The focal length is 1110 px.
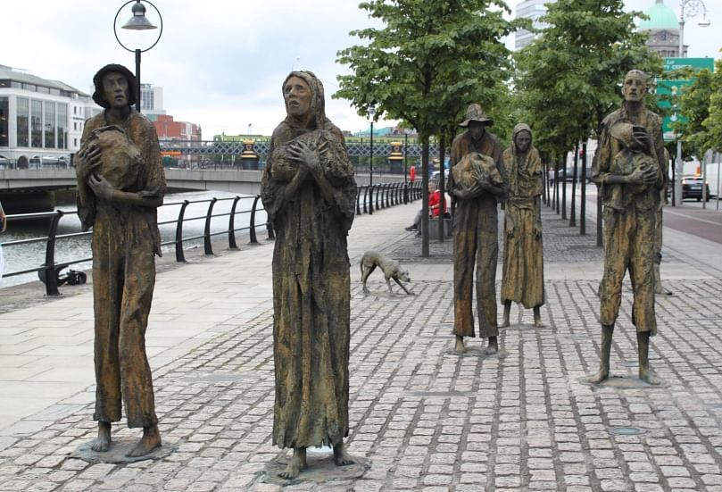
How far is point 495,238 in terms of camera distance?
1009cm

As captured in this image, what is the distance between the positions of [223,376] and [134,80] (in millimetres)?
3289

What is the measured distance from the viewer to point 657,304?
1360 centimetres

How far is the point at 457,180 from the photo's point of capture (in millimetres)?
9938

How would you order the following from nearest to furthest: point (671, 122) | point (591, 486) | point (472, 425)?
point (591, 486), point (472, 425), point (671, 122)

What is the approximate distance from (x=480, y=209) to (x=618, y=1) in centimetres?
1583

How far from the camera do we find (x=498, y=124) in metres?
29.7

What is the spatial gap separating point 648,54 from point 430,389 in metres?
16.9

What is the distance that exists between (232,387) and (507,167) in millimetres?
4996

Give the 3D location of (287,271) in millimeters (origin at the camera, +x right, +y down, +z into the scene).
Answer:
(-382, 135, 5773)

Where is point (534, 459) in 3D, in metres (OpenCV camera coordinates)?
(0.97, 1.20, 6.23)

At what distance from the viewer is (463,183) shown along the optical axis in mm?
9891

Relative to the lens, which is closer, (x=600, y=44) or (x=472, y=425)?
(x=472, y=425)

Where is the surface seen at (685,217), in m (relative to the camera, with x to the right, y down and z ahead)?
(11.28, -0.99, 38.44)

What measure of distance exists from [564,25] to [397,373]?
16.4 m

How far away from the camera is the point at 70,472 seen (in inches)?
237

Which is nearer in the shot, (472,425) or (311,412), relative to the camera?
(311,412)

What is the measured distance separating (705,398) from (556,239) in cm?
1892

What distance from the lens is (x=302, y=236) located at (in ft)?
19.0

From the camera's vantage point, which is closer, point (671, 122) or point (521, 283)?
point (521, 283)

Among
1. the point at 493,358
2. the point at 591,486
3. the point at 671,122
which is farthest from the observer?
the point at 671,122

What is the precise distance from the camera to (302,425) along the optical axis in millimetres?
5707

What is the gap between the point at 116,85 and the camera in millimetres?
6289
